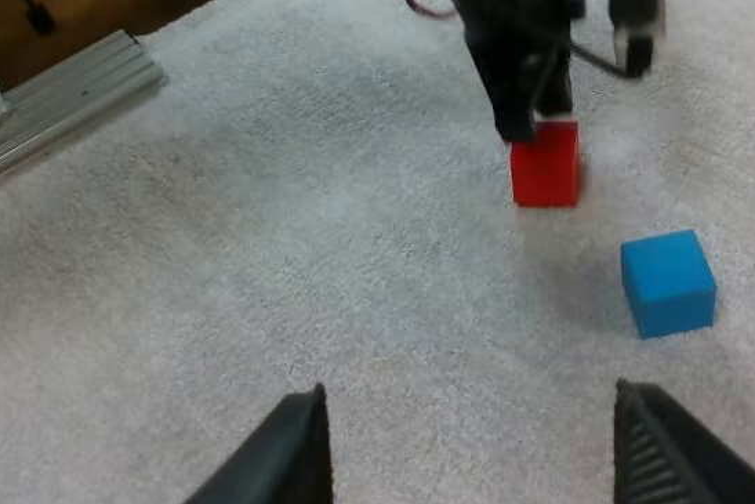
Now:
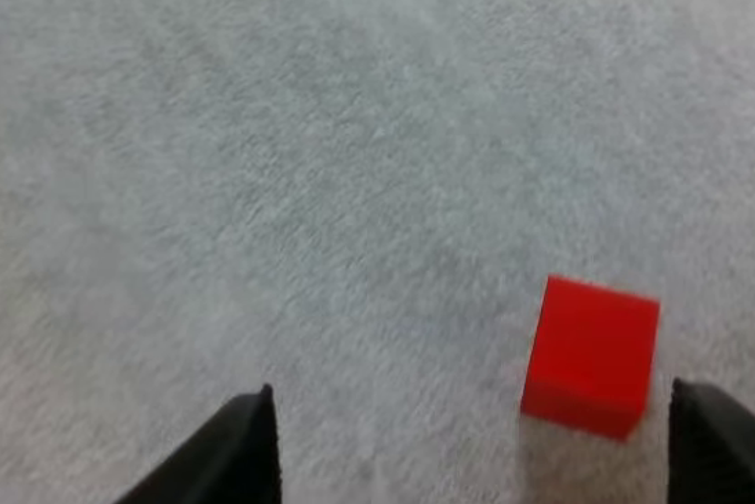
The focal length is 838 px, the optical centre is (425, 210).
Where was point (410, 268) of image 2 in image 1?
[444, 160]
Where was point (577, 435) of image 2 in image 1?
[550, 215]
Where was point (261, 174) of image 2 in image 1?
[351, 134]
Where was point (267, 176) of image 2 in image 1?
[354, 134]
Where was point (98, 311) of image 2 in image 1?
[272, 210]
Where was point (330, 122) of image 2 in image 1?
[386, 103]
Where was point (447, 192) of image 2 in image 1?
[459, 123]
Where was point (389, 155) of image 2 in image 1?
[423, 112]
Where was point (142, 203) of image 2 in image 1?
[287, 159]
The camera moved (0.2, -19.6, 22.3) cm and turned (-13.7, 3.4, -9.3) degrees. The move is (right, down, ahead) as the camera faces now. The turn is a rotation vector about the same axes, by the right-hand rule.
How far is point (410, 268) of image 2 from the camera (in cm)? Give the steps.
Same point in image 1: (444, 160)
Lens distortion: small
With the camera's turn undone = (444, 160) rotated by (13.7, -3.4, 9.3) degrees = (419, -47)
Shift in y = -47 - 268 = -315 px
Pixels from centre = -47 - 210 = -257 px
Depth = (focal length · move down - pixels from centre · move ahead) / shift = (838 · (-19.6) - (-257) · 22.3) / (-315) = (-16424.8 - (-5731.1)) / (-315) = -10693.7 / (-315) = 33.9 cm
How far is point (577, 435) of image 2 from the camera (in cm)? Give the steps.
Same point in image 1: (550, 215)
Lens distortion: small
With the camera's turn undone = (550, 215) rotated by (13.7, -3.4, 9.3) degrees = (516, 29)
Shift in y = 29 - 435 = -406 px
Pixels from centre = 29 - 210 = -181 px
Depth = (focal length · move down - pixels from centre · move ahead) / shift = (838 · (-19.6) - (-181) · 22.3) / (-406) = (-16424.8 - (-4036.3)) / (-406) = -12388.5 / (-406) = 30.5 cm
